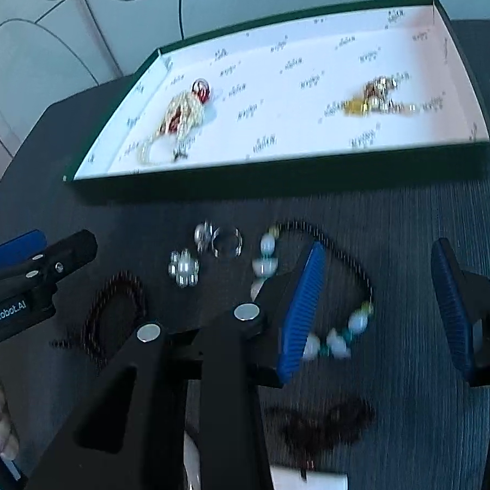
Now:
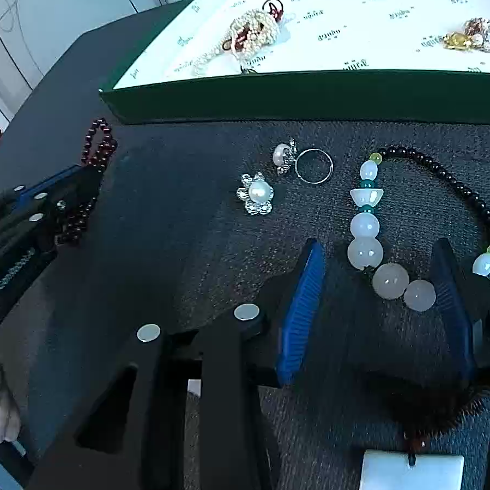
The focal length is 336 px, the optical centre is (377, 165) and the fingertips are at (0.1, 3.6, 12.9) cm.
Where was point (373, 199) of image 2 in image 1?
[270, 269]
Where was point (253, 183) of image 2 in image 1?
[180, 260]
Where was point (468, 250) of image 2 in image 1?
[347, 309]
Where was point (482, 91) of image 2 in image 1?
[366, 164]
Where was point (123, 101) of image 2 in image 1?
[82, 187]
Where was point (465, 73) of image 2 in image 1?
[349, 153]
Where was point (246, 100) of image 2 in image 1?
[177, 186]
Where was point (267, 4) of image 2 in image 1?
[196, 84]
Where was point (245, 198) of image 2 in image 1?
[175, 273]
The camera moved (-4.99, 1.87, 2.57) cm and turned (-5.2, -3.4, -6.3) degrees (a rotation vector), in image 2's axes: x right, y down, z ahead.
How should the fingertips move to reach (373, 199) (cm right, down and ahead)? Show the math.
Same point in image 1: (270, 269)
Lens distortion: too large to triangulate
Depth ≈ 14.5 cm
Right of the camera = (x - centre x) * depth / focal length = (373 - 377) * 14.5 / 336 = -0.2 cm
Down from the camera = (y - centre y) * depth / focal length = (199 - 165) * 14.5 / 336 = 1.5 cm
Offset = (right, down, depth) - fingertips = (-0.2, 1.5, 14.5) - (0.1, 3.6, 12.9) = (-0.3, -2.1, 1.6) cm
Would the fingertips close on that exact spot? no
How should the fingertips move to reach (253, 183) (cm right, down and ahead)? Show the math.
Same point in image 1: (180, 260)
Lens distortion: too large to triangulate
Depth ≈ 14.4 cm
Right of the camera ≈ -5.6 cm
Down from the camera ≈ 0.8 cm
Offset = (right, down, depth) - fingertips = (-5.6, 0.8, 14.4) - (0.1, 3.6, 12.9) = (-5.7, -2.8, 1.5) cm
Would the fingertips close on that exact spot? no
